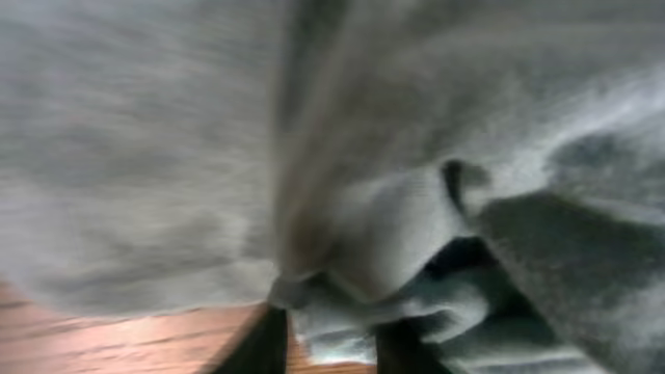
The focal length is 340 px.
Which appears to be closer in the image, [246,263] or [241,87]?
[241,87]

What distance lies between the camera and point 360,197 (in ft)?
0.200

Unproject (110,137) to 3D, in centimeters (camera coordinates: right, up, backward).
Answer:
(-4.0, 0.9, -6.0)

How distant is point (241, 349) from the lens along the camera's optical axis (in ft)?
0.206

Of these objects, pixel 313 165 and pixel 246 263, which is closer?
pixel 313 165

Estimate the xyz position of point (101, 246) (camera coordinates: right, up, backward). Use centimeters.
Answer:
(-5.0, -1.3, -7.2)

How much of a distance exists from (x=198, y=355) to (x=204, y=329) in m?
0.012

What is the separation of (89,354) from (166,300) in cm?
4.8

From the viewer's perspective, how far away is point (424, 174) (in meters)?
0.055

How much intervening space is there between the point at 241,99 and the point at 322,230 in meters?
0.029

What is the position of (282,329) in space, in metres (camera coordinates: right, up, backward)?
(-0.013, -0.036, -0.085)

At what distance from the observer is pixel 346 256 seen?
66 millimetres

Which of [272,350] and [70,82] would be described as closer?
[70,82]

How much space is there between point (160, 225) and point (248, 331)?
3.0cm

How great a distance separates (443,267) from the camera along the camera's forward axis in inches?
2.76

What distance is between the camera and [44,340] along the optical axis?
0.104 m

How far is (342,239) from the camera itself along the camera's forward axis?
0.066 m

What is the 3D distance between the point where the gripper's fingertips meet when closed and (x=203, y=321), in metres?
0.042

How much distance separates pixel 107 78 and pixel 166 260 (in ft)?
0.141

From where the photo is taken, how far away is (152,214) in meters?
0.071

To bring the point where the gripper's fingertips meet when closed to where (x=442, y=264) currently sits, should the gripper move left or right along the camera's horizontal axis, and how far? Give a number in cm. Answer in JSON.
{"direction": "right", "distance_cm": 2.3}

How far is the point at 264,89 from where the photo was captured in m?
0.061

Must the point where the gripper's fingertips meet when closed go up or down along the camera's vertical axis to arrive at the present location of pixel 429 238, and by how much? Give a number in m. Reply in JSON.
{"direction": "up", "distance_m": 0.025}

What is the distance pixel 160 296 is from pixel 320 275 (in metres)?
0.044

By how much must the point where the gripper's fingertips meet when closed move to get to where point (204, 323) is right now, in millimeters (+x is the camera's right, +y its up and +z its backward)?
(-40, -9, -9)
